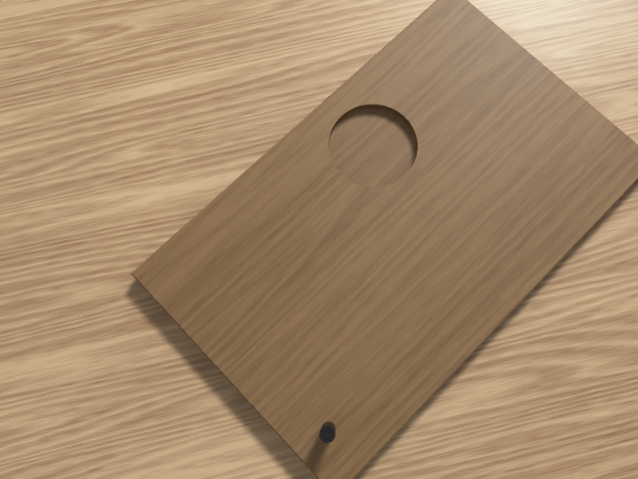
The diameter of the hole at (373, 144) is 1.5 inches.
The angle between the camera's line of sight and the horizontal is 76 degrees.
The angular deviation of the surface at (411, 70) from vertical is 90 degrees.
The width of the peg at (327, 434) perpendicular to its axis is 0.2 inches.
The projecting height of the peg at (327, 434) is 1.5 inches.
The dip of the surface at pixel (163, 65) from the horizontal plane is 0 degrees.
